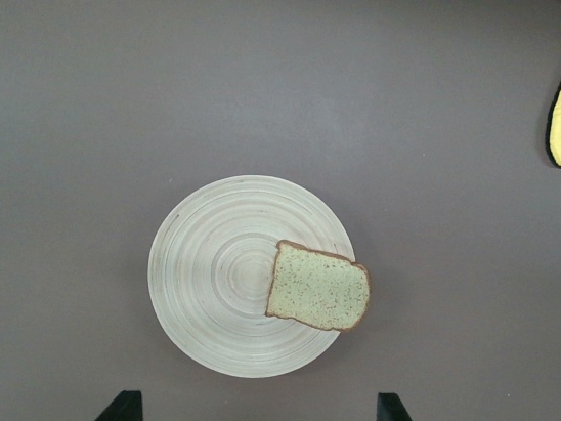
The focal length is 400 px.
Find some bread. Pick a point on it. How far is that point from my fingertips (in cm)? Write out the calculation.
Where the fingertips would meet: at (261, 400), depth ≈ 16.4 cm
Bread: at (318, 289), depth ≈ 56.3 cm
Forward = object depth - fingertip depth = 56.3 - 16.4 = 39.9 cm
Right of the fingertips ≈ 5.6 cm
Down from the fingertips ≈ -0.7 cm
Total distance = sqrt(forward^2 + right^2 + down^2) = sqrt(39.9^2 + 5.6^2 + (-0.7)^2) = 40.3 cm
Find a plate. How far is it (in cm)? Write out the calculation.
Position in the image: (214, 248)
Opposite edges: (227, 373), (269, 177)
Apparent span = sqrt((269 - 227)^2 + (373 - 177)^2) = 200 px
True span ≈ 29.8 cm
Depth = focal length * true span / apparent span = 400 * 29.8 / 200 = 59.6 cm
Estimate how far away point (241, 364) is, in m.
0.600
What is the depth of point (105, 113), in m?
0.567
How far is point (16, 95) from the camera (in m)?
0.562
